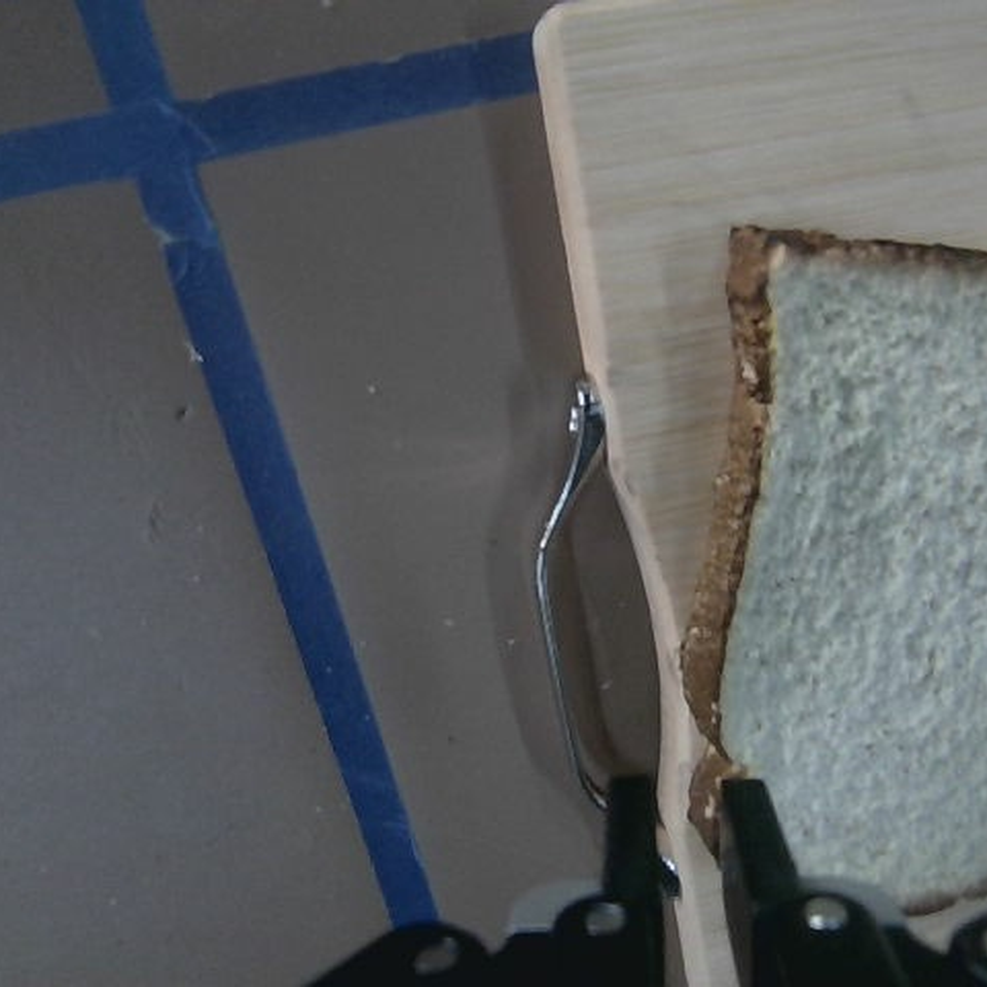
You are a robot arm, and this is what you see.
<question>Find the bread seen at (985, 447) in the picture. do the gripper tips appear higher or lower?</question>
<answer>Lower</answer>
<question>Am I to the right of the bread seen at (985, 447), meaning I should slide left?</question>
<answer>No</answer>
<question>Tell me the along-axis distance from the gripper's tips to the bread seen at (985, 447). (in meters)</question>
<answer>0.019 m</answer>
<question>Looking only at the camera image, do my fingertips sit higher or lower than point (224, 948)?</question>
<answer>Higher</answer>
